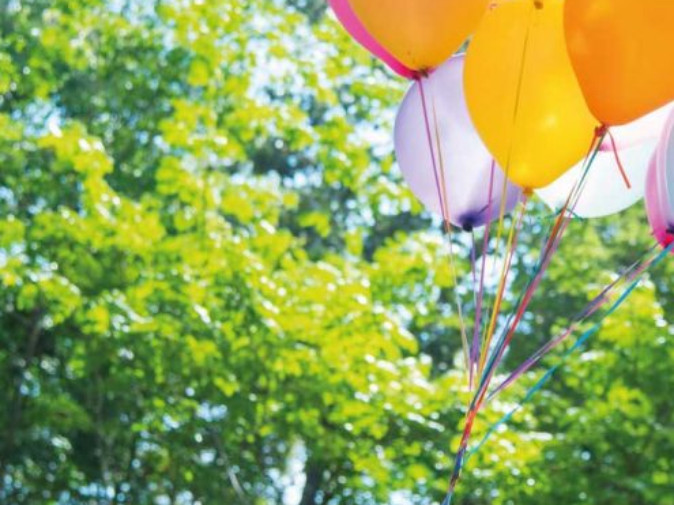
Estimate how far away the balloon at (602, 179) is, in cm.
341.4
